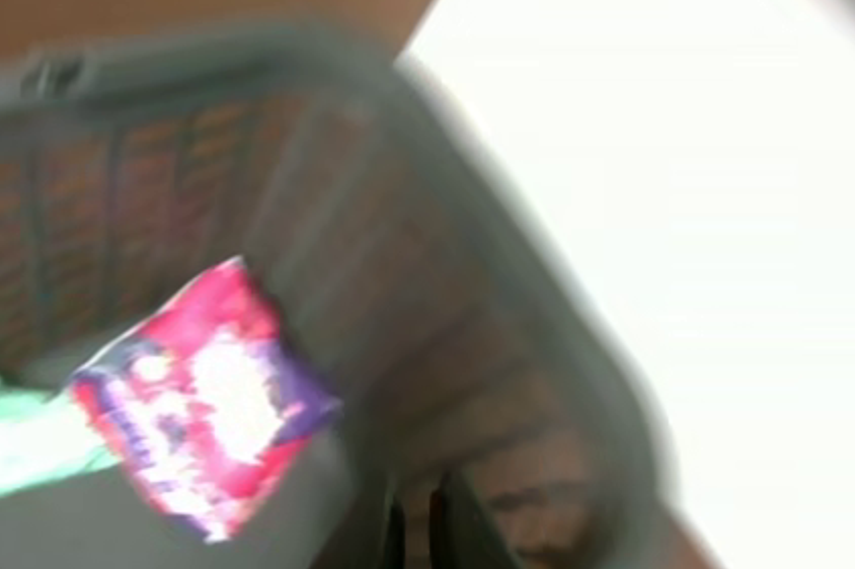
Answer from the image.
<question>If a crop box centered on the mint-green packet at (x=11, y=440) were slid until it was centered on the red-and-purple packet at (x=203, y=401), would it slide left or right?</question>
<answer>Right.</answer>
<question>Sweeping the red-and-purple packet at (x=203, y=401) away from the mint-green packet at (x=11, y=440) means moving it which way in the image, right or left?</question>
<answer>Right.</answer>
